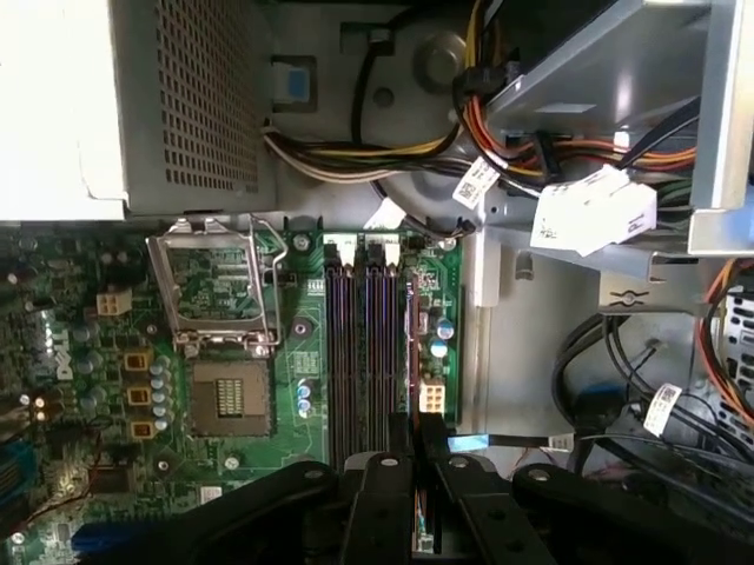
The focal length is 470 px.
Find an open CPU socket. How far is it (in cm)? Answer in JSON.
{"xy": [230, 394], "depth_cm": 24.0}
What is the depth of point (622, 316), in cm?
23.5
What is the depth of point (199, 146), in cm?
12.5
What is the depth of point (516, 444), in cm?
24.0
